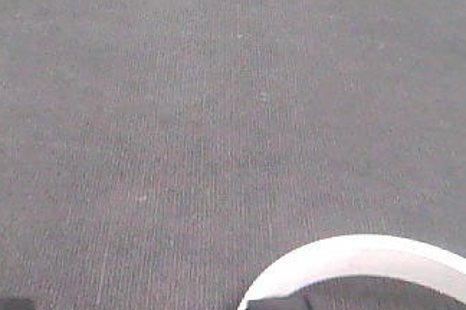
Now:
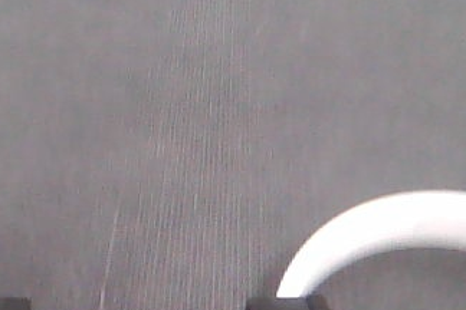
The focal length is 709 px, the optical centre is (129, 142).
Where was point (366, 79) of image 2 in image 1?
[315, 138]
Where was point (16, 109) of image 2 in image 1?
[20, 164]
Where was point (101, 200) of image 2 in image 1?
[93, 240]
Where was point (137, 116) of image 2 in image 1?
[123, 170]
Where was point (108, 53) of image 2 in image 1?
[98, 116]
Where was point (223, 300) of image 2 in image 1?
out of view
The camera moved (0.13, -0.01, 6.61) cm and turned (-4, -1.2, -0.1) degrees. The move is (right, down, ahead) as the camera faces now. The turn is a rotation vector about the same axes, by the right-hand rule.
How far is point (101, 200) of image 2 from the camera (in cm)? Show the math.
Match in image 1: (93, 240)
Lens distortion: small
With the camera's turn undone = (93, 240) rotated by (4, 1.2, 0.1) degrees = (108, 190)
Parallax in y = 190 - 200 = -10 px
Pixels from centre = 190 - 142 = 48 px
Depth = (focal length * move down - pixels from centre * move ahead) / parallax = (709 * (-0.01) - 48 * 6.61) / (-10) = (-7.09 - 317.28) / (-10) = -324.37 / (-10) = 32.4 cm
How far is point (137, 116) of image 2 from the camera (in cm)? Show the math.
Match in image 1: (123, 170)
Lens distortion: small
With the camera's turn undone = (123, 170) rotated by (4, 1.2, 0.1) degrees = (138, 120)
Parallax in y = 120 - 116 = 4 px, too small to triangulate
Depth by eye: about 35.3 cm
